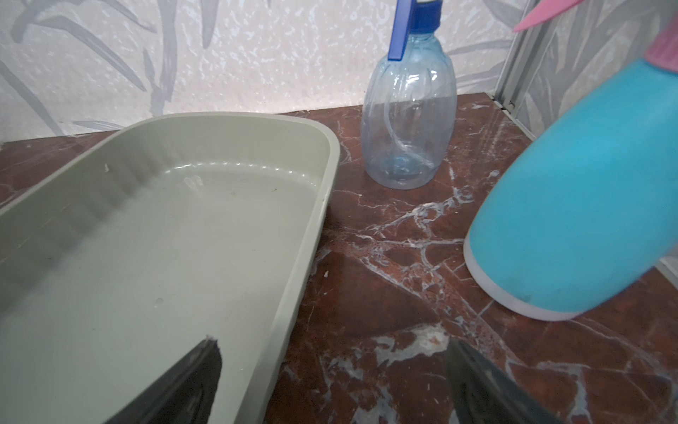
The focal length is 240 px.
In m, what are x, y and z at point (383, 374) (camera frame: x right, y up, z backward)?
(0.033, -0.095, -0.150)

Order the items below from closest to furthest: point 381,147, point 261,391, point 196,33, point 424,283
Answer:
point 261,391 < point 424,283 < point 381,147 < point 196,33

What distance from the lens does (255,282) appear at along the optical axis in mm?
198

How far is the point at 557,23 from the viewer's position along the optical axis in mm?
315

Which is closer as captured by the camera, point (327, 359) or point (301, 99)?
point (327, 359)

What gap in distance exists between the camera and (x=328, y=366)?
0.15m

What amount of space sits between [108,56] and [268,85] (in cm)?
24.5

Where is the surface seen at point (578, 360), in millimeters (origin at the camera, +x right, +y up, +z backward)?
(151, -84, -145)

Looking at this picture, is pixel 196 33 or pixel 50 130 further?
pixel 50 130

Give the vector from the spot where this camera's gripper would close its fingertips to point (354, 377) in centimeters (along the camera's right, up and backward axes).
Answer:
(1.3, -4.6, -5.5)

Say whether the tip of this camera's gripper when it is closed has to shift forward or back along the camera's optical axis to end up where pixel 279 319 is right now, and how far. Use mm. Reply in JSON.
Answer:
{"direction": "forward", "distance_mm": 20}

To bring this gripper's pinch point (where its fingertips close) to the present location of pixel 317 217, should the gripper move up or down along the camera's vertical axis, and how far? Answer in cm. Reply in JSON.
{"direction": "up", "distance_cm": 4.8}

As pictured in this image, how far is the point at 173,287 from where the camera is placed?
20.1cm

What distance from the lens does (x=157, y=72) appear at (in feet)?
1.28

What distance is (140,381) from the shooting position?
0.520ft

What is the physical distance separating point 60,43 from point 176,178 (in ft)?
1.00

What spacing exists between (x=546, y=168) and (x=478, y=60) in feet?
1.16

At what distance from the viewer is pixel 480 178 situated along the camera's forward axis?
0.824 ft

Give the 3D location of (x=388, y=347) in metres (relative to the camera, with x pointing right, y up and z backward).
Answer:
(0.038, -0.084, -0.159)

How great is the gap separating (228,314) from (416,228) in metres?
0.17

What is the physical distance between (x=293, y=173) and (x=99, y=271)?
0.20 m

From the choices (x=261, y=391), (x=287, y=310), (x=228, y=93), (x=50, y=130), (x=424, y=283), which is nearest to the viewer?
(x=261, y=391)

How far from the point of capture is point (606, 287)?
12.5cm

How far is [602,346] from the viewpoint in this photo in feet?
0.49

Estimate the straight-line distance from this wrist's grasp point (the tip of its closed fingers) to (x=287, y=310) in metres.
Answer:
0.03

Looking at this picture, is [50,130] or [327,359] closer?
[327,359]

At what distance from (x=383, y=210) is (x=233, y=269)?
0.15 meters
